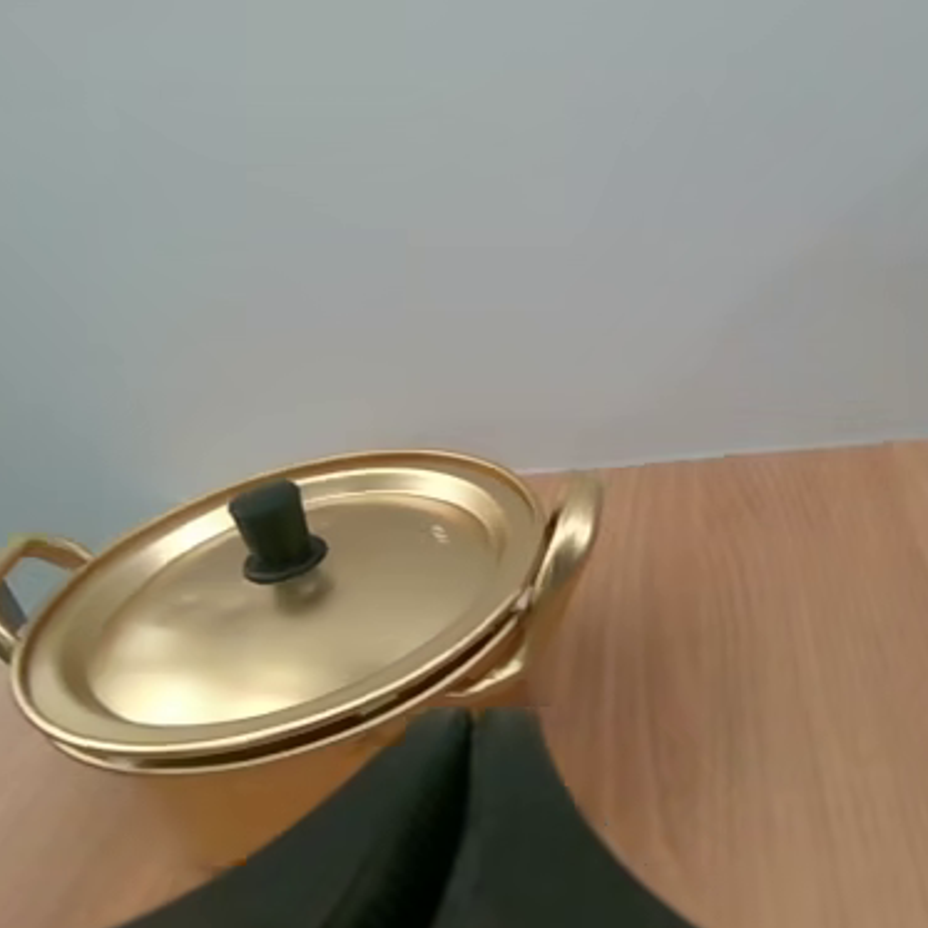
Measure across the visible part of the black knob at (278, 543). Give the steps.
Physical size ≈ 3.1 cm
Opposite edges: (254, 486), (293, 578)
Size in pixels = √((293 - 254)² + (578 - 486)²) = 100 px
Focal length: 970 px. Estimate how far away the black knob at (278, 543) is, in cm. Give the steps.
Depth = focal length · physical size / size in pixels = 970 · 3.1 / 100 = 30.1 cm
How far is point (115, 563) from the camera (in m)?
0.337
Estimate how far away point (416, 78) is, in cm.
42.1
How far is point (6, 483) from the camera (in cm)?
55.9
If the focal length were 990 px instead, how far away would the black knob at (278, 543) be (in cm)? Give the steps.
Depth = focal length · physical size / size in pixels = 990 · 3.1 / 100 = 30.7 cm
